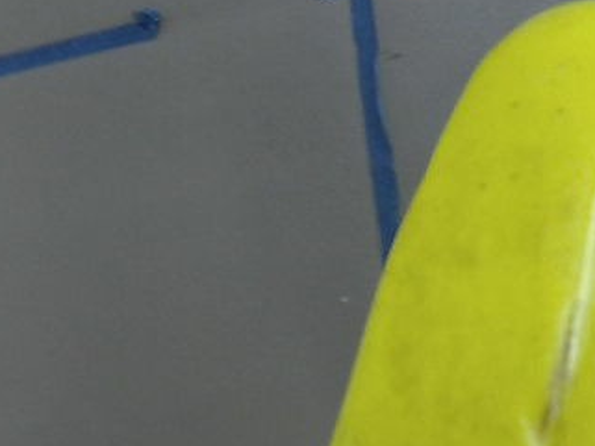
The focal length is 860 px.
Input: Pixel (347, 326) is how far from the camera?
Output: approx. 12.9 in
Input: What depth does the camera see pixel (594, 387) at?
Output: approx. 4.3 in
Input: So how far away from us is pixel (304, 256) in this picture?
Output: approx. 13.3 in
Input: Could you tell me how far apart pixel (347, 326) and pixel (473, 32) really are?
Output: approx. 5.0 in
